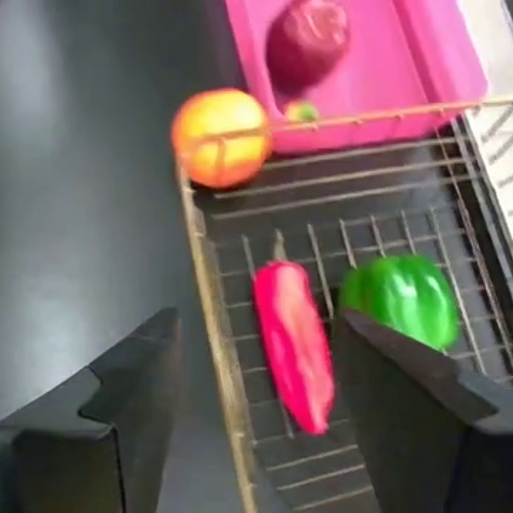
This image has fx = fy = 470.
To widen the gap between the red chilli and the green pepper near (402, 297), which way in the picture should the red chilli be slid, right or left?
A) left
B) right
Answer: A
Trimming the image from the top edge downward, which of the dark red fruit near (305, 34) or the red chilli stays visible longer?
A) the red chilli
B) the dark red fruit
Answer: A
Which side of the image centre has room free of the green pepper near (402, 297), left or right?
A) left
B) right
Answer: A
